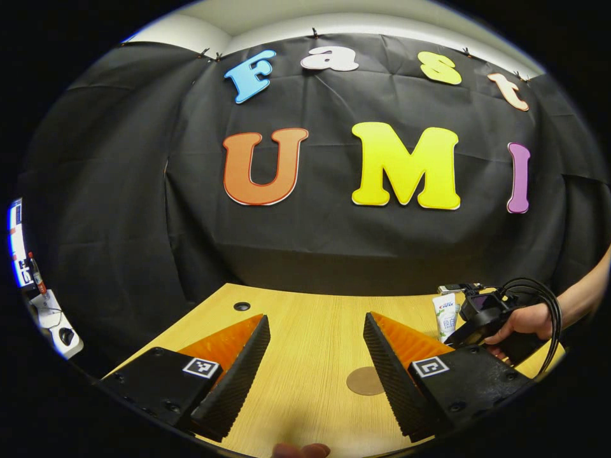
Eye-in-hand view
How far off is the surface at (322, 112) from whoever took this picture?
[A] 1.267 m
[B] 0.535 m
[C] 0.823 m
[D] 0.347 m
[B] 0.535 m

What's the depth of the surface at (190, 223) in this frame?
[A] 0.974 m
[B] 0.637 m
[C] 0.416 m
[B] 0.637 m

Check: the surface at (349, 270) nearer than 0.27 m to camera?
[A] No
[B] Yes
[A] No

